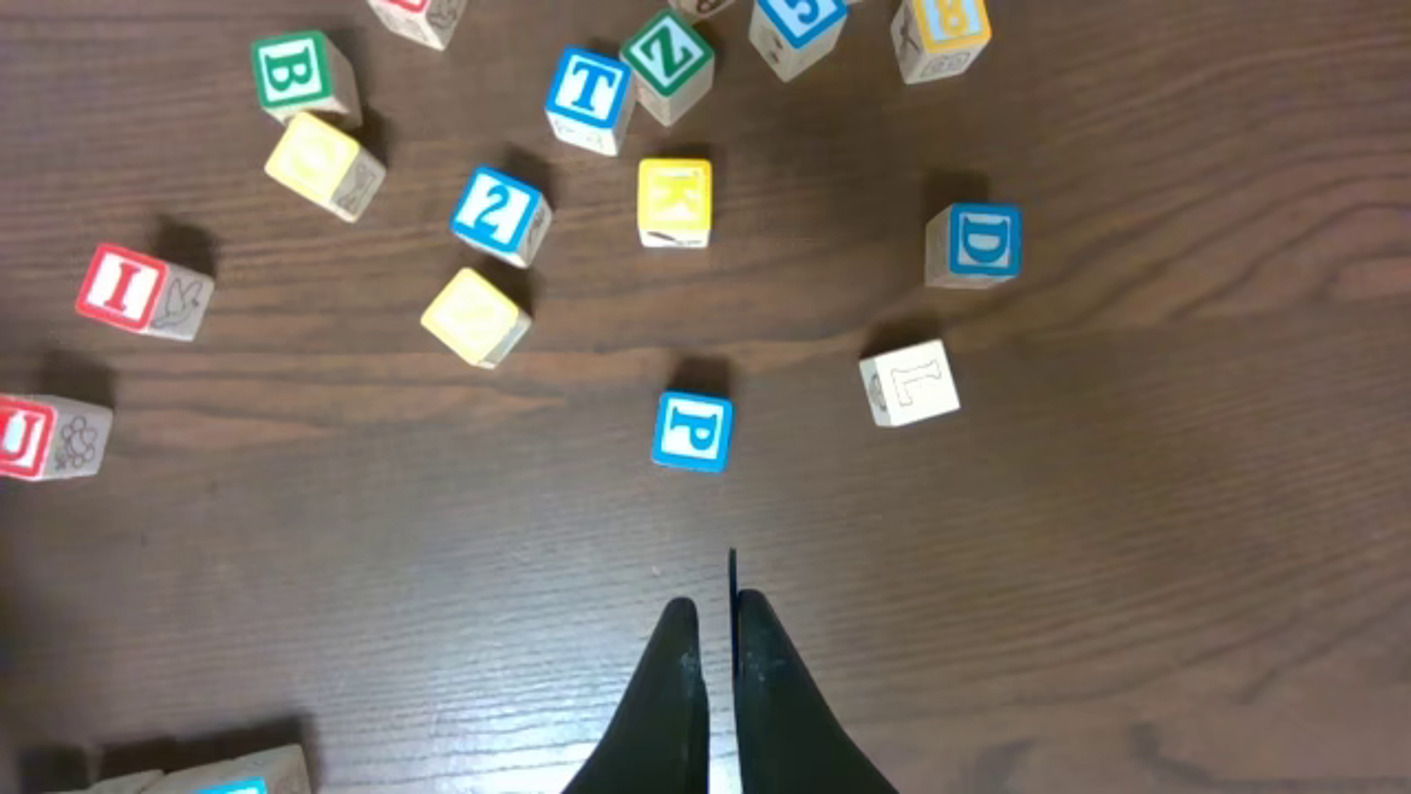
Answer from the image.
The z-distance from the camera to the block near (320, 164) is 0.295 meters.
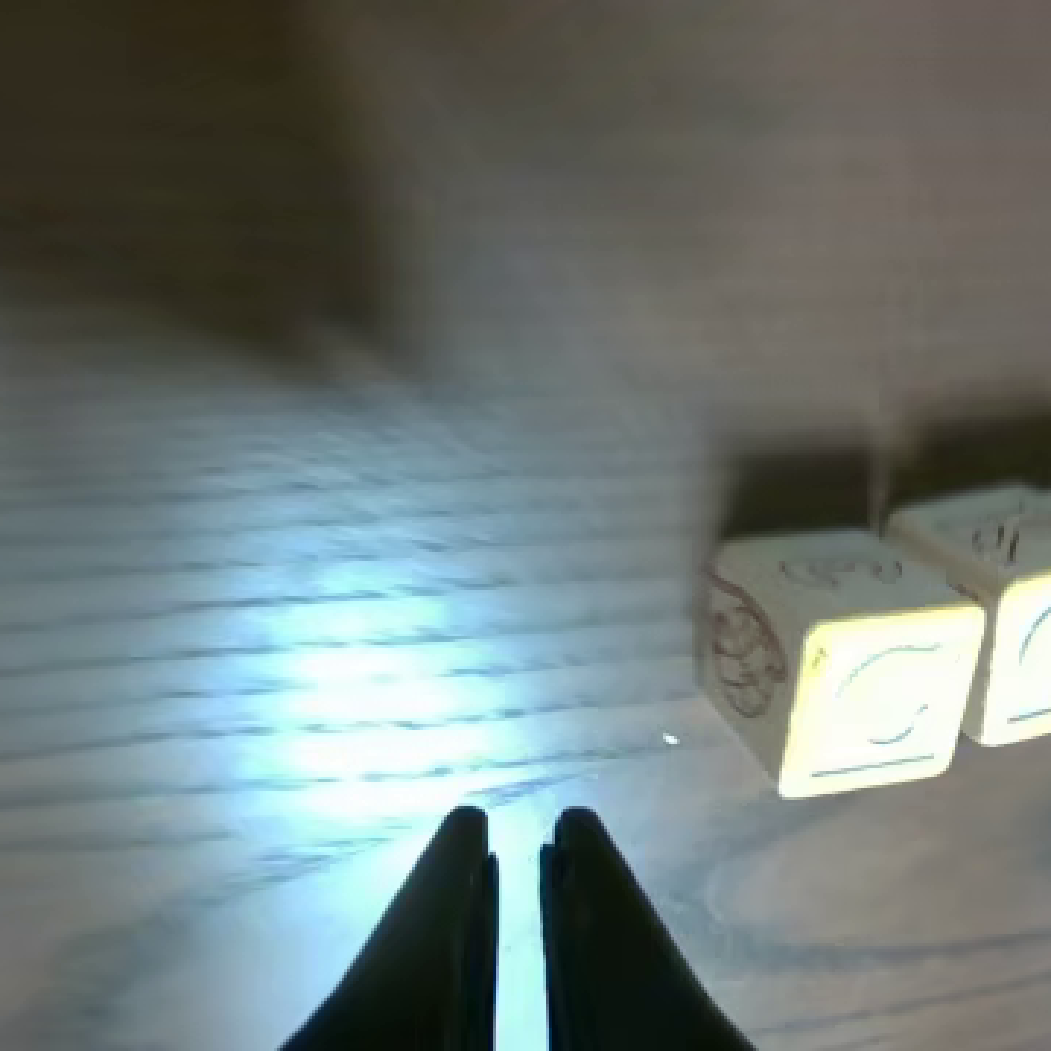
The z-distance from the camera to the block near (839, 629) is 0.136 meters.
